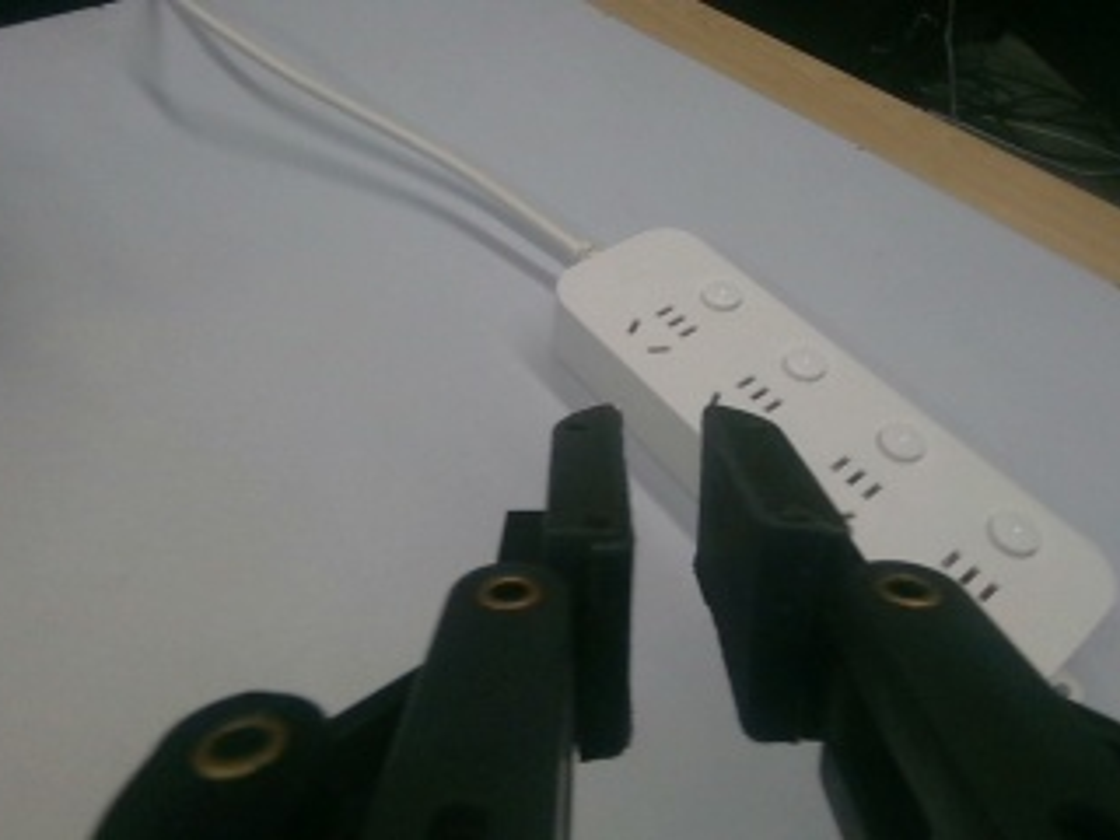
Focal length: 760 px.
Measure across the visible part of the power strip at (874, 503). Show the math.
Physical span: about 19.8 cm
Endpoints: (572, 270), (1070, 655)
Span in the image = sqrt((1070 - 572)^2 + (655 - 270)^2) = 629 px
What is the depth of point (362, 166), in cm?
37.8
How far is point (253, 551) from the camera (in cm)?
24.5
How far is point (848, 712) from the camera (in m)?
0.069
